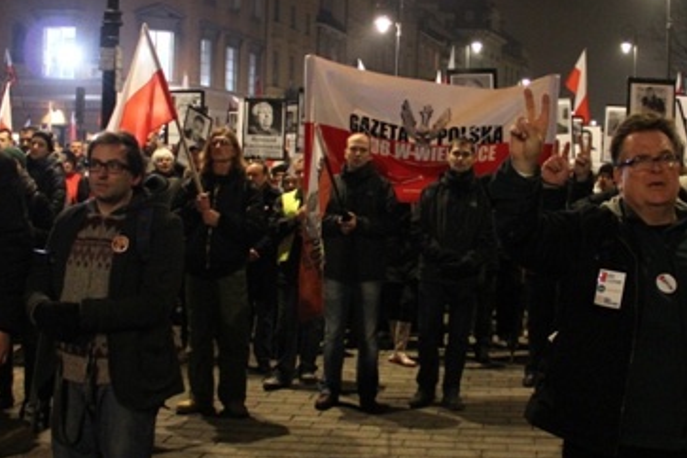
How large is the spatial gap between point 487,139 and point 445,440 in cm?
334

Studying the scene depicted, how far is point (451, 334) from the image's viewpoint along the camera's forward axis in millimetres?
8770

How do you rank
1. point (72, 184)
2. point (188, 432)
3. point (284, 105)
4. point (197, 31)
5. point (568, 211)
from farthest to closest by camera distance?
point (197, 31), point (284, 105), point (72, 184), point (188, 432), point (568, 211)

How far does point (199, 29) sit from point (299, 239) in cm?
4655

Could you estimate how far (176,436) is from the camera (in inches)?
306

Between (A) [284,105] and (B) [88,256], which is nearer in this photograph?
(B) [88,256]

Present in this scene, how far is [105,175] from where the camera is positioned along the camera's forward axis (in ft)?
15.7

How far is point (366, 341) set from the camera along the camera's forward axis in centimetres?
855

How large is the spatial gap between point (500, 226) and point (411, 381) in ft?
20.9

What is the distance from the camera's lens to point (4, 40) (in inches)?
2091

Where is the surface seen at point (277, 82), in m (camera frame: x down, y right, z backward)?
(-9.35, -4.21, -65.98)

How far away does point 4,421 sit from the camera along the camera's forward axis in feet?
25.8

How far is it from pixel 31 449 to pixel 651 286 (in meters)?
5.19

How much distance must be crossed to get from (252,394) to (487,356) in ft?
9.72

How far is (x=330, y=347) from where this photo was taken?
8.66m

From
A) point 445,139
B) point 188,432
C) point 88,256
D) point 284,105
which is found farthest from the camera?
point 284,105

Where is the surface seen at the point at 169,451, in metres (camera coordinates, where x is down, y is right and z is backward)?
(1.55, -1.21, -7.35)

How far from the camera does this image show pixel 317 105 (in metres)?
9.00

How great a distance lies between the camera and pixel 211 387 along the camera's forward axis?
8430mm

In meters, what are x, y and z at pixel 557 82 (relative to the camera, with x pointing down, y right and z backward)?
(-1.19, 1.74, -8.33)

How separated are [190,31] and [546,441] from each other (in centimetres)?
4879

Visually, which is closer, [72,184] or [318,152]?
[318,152]

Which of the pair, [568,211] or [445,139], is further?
[445,139]
